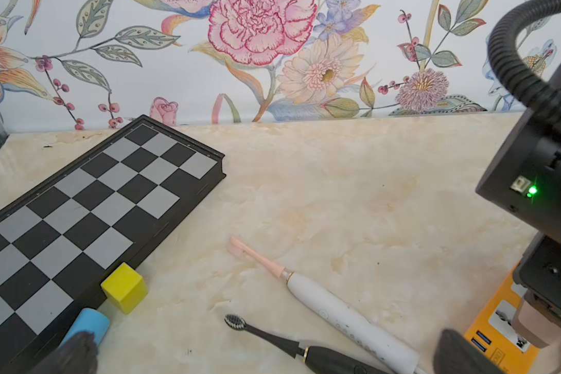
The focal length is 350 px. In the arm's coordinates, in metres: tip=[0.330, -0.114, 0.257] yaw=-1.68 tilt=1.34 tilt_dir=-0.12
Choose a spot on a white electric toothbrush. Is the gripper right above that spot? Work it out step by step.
White electric toothbrush: at (369, 335)
Spot straight below the gripper: below the image
Offset right in the image ≈ 0.101 m
Offset up in the image ≈ 0.104 m
Image right, in the arm's axes = (cos(yaw), sin(yaw)) = (cos(-1.68), sin(-1.68)) = (-0.109, -0.994)
Image up, in the arm's axes = (-sin(yaw), cos(yaw)) = (0.994, -0.109)
Move = offset right × image right + offset up × image up = 0.101 × (-0.109, -0.994) + 0.104 × (0.994, -0.109) = (0.092, -0.112) m
New position = tip + move = (0.330, -0.114) + (0.092, -0.112) = (0.422, -0.226) m
Distance to move = √(0.092² + (-0.112)²) = 0.145 m
Lined up (within 0.02 m)? 0.145 ≥ 0.02, so no
